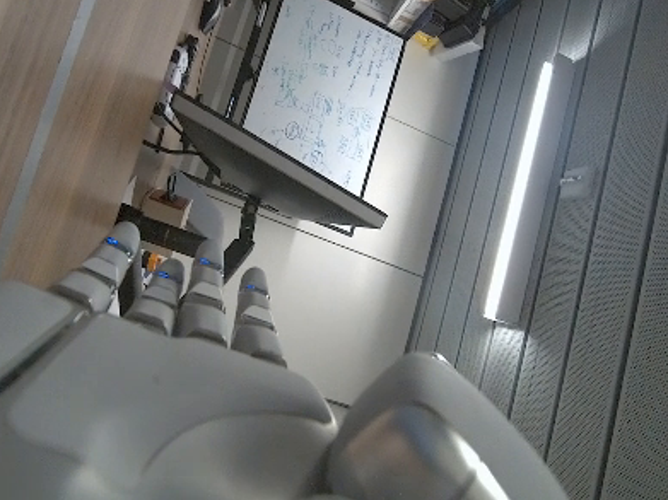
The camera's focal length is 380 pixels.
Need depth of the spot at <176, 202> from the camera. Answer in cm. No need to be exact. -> 99 cm
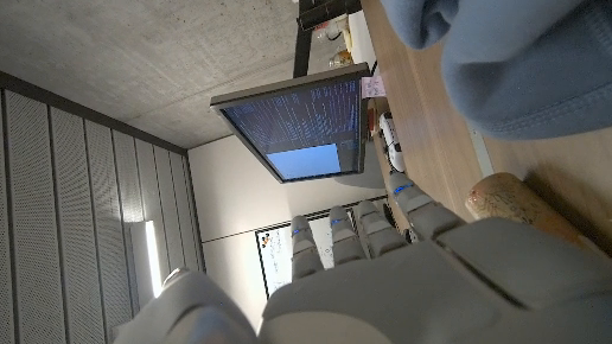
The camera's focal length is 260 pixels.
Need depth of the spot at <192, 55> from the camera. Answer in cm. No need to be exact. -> 142 cm
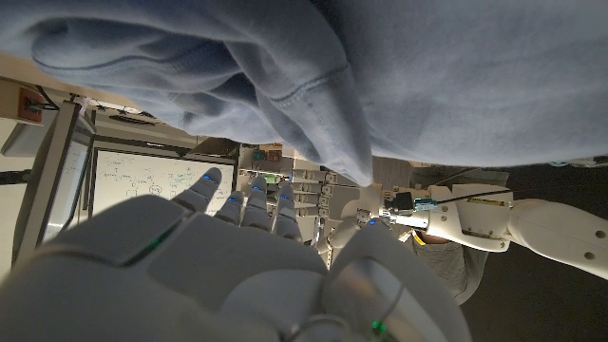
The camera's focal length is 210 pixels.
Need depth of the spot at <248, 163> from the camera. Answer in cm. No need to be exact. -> 254 cm
